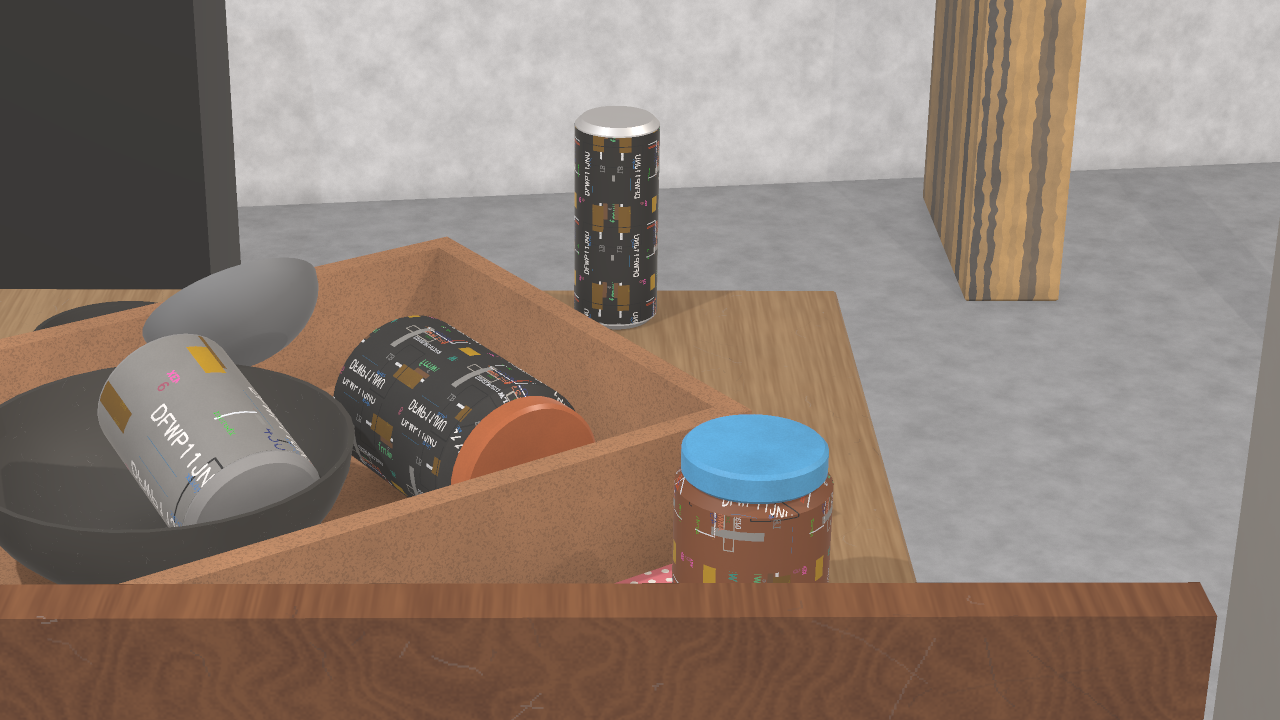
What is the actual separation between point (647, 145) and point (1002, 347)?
241.4 centimetres

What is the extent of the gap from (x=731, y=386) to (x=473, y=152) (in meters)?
3.01

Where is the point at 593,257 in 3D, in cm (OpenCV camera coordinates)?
(-2.9, -6.4, 145.3)

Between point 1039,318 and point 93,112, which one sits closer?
point 93,112

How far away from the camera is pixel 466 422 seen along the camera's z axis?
1.16m

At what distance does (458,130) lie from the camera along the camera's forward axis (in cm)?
433.1

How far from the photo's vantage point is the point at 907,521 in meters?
3.21

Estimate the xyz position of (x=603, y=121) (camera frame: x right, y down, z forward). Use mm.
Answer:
(-23, -147, 1430)

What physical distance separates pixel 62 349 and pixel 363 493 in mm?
184

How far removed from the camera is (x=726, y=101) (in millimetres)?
4396

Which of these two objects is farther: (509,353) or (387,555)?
(509,353)

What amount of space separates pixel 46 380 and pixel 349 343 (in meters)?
0.19

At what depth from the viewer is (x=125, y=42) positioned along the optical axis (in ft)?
10.38

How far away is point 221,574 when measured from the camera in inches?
40.48

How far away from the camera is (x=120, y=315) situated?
4.233 ft

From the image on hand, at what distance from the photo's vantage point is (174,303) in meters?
1.22

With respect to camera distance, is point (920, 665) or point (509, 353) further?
point (509, 353)

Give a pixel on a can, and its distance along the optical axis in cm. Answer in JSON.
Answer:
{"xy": [616, 215], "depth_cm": 143.7}
